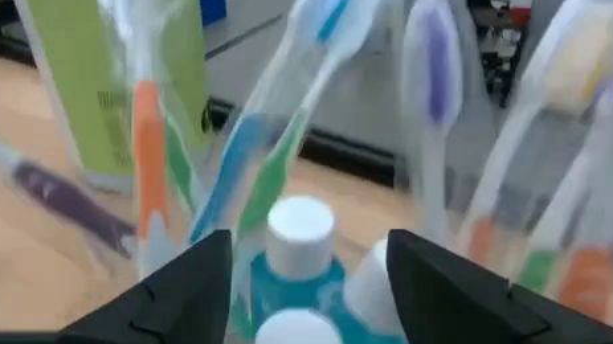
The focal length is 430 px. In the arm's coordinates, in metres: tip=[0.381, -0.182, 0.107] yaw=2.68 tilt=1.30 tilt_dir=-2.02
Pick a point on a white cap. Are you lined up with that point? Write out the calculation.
White cap: pixel (297, 340)
Where the gripper would land, going straight down: (309, 309)
Gap right in the picture ≈ -0.003 m
Gap up in the picture ≈ -0.009 m
Picture right, in the arm's axes = (cos(yaw), sin(yaw)) = (cos(2.68), sin(2.68)) = (-0.895, 0.445)
Picture up, in the arm's axes = (-sin(yaw), cos(yaw)) = (-0.445, -0.895)
Move = gap right × picture right + gap up × picture up = -0.003 × (-0.895, 0.445) + (-0.009) × (-0.445, -0.895) = (0.007, 0.007) m
Target = tip + move = (0.381, -0.182) + (0.007, 0.007) = (0.388, -0.175) m
Distance to move = √(0.007² + 0.007²) = 0.010 m
Lined up (within 0.02 m)? 0.010 < 0.02, so yes
